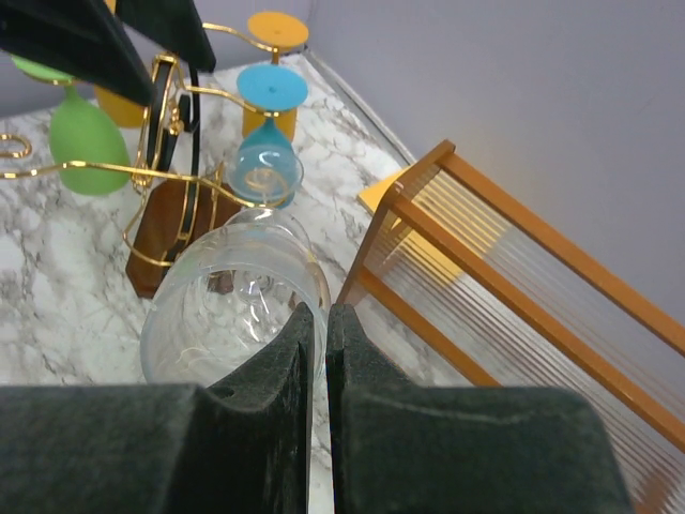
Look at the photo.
[request] Depth reading at the spot at (92, 350)?
[reply] About 53 centimeters.
[request] Range to the spot at (446, 87)?
[reply] About 71 centimeters.
[request] How far away does the spot at (92, 66) sit from the point where this was shot?
[reply] About 22 centimeters.
[request] Does the spot at (335, 341) or the spot at (343, 103) sit farther from the camera?
[reply] The spot at (343, 103).
